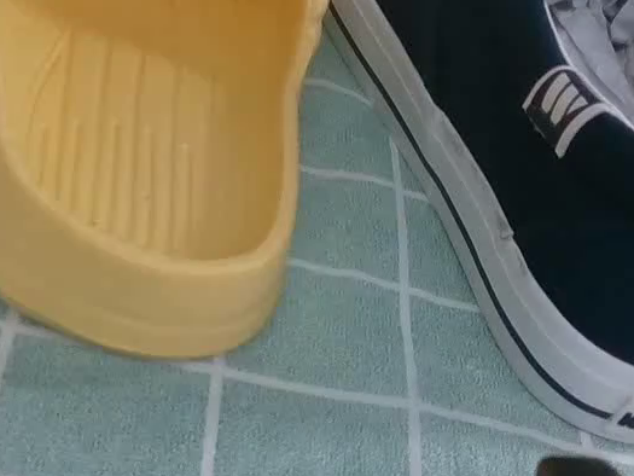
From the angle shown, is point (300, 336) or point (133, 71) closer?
point (300, 336)

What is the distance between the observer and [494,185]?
0.925ft

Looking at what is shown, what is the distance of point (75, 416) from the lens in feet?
0.751

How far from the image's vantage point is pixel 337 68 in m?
0.346

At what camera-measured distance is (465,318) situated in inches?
11.25

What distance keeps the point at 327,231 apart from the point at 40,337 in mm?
86

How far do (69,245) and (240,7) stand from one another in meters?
0.129

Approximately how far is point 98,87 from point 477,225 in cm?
10.6

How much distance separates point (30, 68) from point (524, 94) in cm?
12.5

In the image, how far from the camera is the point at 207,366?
248 mm

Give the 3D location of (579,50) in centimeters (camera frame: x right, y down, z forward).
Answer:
(7.1, -5.1, 29.9)

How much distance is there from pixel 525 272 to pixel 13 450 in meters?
0.130

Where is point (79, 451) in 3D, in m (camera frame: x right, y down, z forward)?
(-0.049, 0.044, 0.224)

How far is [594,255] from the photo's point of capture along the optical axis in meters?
0.257

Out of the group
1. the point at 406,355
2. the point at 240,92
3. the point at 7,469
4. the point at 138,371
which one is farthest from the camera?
the point at 240,92

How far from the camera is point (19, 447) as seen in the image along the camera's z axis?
22.0 centimetres

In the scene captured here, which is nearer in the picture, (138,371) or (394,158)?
(138,371)

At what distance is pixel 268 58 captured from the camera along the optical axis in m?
0.305

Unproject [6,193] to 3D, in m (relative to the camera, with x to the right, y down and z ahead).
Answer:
(-0.065, -0.009, 0.225)

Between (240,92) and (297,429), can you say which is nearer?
(297,429)

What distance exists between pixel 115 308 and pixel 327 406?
2.22 inches

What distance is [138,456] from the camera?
22.7 centimetres

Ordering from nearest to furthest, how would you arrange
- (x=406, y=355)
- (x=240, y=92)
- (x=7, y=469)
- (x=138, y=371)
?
(x=7, y=469)
(x=138, y=371)
(x=406, y=355)
(x=240, y=92)
